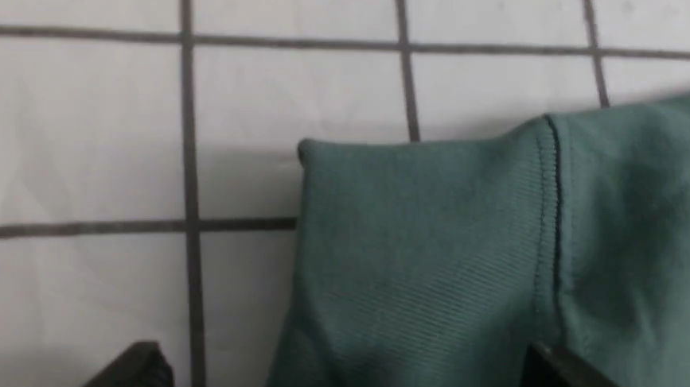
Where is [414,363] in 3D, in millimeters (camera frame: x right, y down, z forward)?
(14, 34, 142)

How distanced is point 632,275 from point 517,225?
3.0cm

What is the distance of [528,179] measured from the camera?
16.0 centimetres

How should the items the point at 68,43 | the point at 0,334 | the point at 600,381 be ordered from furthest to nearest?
the point at 68,43
the point at 0,334
the point at 600,381

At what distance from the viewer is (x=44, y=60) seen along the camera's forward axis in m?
0.158

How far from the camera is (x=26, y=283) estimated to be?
0.467ft

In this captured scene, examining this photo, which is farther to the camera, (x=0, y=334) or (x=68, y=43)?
(x=68, y=43)

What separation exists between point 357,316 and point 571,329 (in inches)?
1.95

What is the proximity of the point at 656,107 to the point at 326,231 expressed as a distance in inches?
3.78

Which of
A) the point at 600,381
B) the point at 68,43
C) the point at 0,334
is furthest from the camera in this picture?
the point at 68,43

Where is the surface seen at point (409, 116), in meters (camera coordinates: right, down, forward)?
(0.016, -0.019, 0.178)

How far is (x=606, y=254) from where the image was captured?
0.166 m

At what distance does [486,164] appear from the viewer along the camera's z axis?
160mm

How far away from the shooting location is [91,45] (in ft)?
0.531

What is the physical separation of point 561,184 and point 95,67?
10.7 centimetres

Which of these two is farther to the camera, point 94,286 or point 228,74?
point 228,74

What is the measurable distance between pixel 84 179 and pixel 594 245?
0.375 ft

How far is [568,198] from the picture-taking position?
163 mm

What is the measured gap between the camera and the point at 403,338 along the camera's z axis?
142mm

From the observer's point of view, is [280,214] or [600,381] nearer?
[600,381]

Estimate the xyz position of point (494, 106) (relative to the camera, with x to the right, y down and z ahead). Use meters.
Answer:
(0.038, -0.022, 0.185)

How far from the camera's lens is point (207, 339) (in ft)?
0.484

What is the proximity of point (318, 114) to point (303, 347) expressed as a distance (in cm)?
5.8
